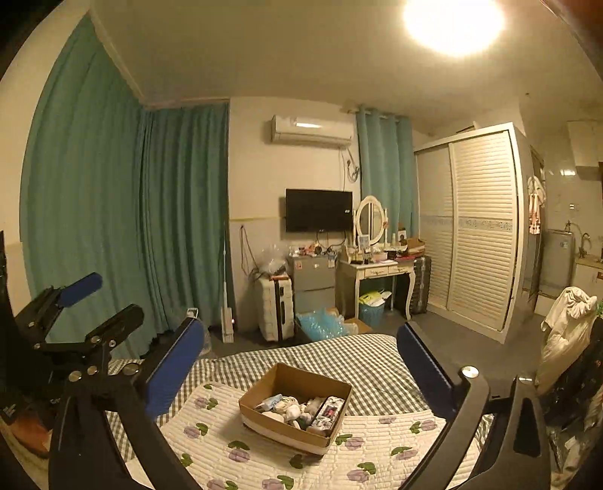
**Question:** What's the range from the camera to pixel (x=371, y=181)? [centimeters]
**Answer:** Approx. 247.3 cm

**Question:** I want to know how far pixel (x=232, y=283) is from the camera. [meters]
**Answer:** Approx. 2.223 m

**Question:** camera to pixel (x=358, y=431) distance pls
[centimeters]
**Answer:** Approx. 44.8 cm

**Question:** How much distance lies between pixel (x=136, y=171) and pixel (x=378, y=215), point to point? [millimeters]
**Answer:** Approx. 2581 mm

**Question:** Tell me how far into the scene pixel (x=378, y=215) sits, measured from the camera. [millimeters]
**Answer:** Approx. 2490 mm

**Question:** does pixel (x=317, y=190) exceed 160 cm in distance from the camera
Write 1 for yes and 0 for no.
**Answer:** 1

